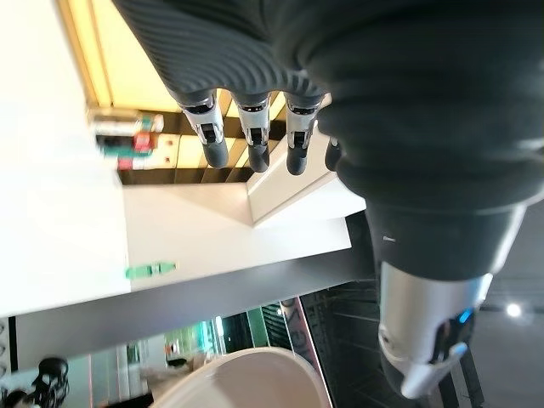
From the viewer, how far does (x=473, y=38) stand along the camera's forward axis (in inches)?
1.81

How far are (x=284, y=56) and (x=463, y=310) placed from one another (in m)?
0.090

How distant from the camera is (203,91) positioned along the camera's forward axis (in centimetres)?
10.9

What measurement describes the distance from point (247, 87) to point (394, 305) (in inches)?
3.66

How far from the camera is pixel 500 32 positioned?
0.147 feet

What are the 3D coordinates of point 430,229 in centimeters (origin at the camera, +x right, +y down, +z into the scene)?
(3.8, 0.2, 6.6)

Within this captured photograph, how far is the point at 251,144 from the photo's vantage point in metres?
0.192

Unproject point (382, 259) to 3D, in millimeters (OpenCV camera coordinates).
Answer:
(32, 12, 80)

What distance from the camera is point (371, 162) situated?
0.215 feet

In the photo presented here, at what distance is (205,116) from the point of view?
140mm

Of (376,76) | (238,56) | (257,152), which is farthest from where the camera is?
(257,152)

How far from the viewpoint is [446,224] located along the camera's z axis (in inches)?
2.53

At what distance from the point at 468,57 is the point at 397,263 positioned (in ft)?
0.167

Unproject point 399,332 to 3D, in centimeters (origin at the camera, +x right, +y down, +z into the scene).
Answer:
(4.3, 4.0, 9.3)

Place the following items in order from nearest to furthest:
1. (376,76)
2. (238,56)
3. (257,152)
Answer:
(376,76) → (238,56) → (257,152)

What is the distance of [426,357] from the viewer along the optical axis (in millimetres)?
94

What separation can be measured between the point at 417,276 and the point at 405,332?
0.097 ft

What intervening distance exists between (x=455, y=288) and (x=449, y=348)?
1.25 inches

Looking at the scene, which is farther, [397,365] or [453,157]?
[397,365]

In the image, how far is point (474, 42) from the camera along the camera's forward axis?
0.152ft

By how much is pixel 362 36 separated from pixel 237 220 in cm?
144.4

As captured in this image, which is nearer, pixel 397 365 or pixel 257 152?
pixel 397 365

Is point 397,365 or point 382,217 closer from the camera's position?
point 382,217
